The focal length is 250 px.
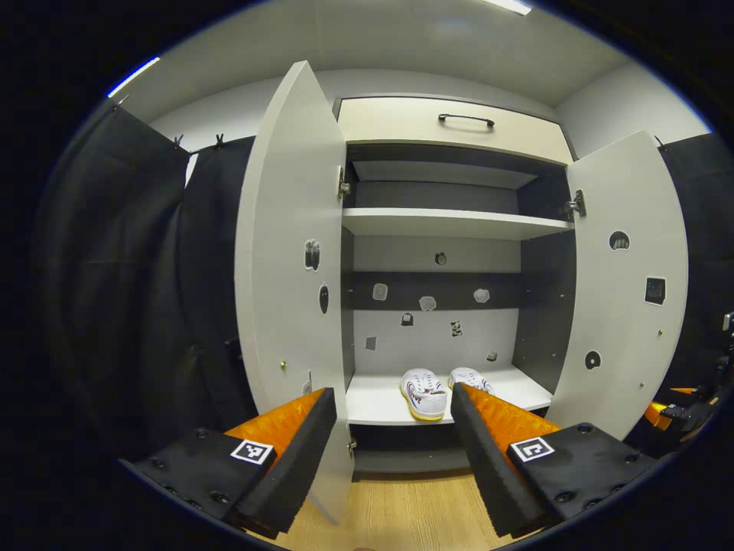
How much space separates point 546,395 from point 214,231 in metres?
1.375

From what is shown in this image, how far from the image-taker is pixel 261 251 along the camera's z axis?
169 mm

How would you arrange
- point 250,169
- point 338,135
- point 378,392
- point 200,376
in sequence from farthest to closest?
point 200,376 → point 378,392 → point 338,135 → point 250,169

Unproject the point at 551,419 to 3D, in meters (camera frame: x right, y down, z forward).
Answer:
(0.415, 0.383, 0.345)

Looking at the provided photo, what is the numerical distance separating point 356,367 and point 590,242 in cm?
71.4

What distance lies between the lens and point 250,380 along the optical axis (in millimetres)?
161

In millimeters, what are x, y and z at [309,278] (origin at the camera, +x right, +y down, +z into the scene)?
(-65, 4, 269)

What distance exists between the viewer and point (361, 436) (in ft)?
1.704

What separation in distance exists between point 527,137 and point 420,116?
0.240m

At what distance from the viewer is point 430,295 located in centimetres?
65.8

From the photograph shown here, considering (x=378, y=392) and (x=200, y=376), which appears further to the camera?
(x=200, y=376)

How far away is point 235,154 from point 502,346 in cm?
152.1

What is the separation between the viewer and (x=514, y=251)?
62.3 cm

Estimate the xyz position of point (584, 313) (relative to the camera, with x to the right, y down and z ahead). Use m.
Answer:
(0.424, 0.085, 0.334)

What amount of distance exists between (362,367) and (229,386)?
27.36 inches

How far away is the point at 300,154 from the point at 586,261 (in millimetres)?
523

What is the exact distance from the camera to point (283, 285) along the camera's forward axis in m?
0.205

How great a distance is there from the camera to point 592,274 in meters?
0.315

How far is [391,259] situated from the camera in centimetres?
65.3

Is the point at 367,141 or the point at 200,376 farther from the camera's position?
the point at 200,376

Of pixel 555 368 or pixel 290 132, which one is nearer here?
pixel 290 132

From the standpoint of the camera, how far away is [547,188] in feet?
1.490

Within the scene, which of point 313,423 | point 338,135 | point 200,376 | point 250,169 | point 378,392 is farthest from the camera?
point 200,376
